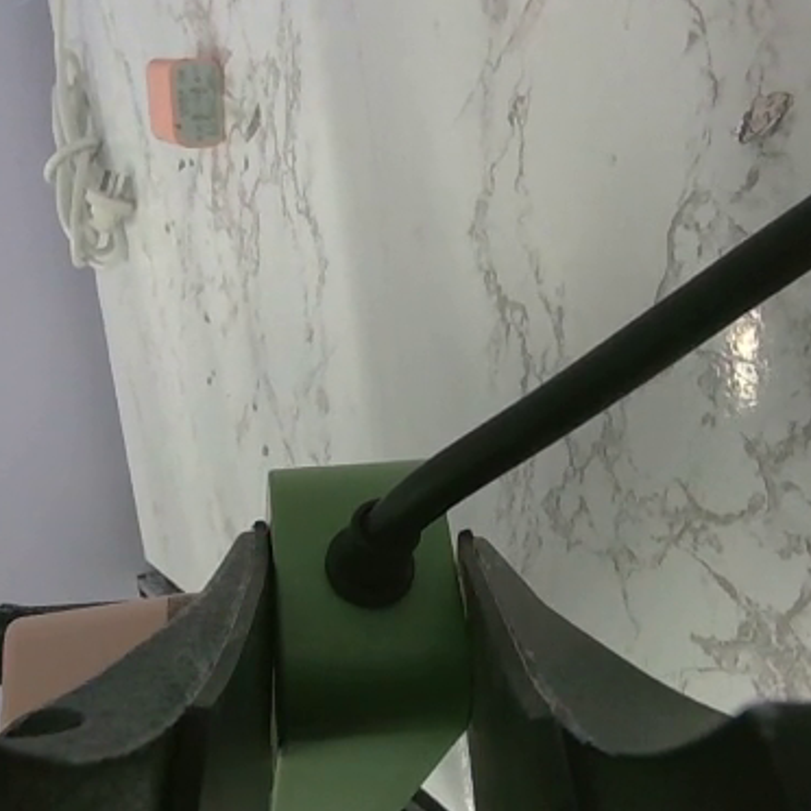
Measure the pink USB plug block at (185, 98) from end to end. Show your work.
Physical size ≈ 4.1 cm
Edges: (185, 59), (185, 147)
Size in the image = 147 - 59 = 88 px
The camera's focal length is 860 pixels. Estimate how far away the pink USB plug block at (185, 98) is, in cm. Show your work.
Distance = focal length × physical size / size in the image = 860 × 4.1 / 88 = 40.1 cm
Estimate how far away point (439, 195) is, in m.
0.271
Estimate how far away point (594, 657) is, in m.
0.089
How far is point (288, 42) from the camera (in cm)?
34.8
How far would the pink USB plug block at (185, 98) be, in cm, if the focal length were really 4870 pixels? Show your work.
Distance = focal length × physical size / size in the image = 4870 × 4.1 / 88 = 226.9 cm
